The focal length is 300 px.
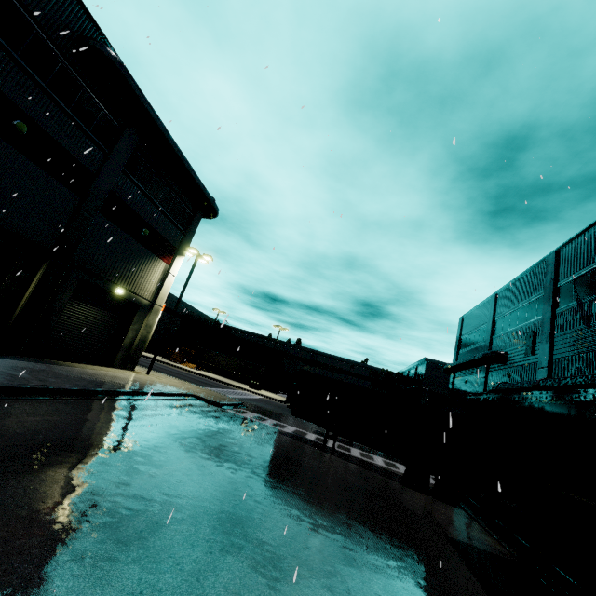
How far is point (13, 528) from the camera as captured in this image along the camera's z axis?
3.83 meters

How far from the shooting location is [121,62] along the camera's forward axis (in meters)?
14.0

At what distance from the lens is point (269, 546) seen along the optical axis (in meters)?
5.24

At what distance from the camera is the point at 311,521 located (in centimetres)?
676

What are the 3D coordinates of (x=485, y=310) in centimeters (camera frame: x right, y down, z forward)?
(1759, 118, 2794)

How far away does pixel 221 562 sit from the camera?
4.43 m

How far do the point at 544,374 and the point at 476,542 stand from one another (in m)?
12.1

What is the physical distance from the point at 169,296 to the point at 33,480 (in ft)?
168

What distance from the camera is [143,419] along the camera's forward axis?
1073 centimetres

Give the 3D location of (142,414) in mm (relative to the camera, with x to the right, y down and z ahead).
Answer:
(-5890, 4440, 11320)

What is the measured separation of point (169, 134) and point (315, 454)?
1936 centimetres

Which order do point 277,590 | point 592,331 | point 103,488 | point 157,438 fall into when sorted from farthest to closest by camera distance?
point 592,331 > point 157,438 > point 103,488 > point 277,590

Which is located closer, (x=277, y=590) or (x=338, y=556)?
(x=277, y=590)

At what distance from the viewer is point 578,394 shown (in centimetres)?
493

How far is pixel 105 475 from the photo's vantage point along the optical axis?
5.91 meters

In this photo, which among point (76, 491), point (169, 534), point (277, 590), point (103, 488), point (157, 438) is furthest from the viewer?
point (157, 438)

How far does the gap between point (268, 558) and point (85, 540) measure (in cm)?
273

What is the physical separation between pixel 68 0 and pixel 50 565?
19271mm

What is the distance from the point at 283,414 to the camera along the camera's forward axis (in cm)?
2575

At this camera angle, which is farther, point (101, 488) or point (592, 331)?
point (592, 331)

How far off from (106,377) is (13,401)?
714 cm

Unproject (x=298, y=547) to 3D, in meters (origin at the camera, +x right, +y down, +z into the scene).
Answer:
(0.01, 4.60, 5.50)

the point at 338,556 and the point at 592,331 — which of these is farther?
the point at 592,331
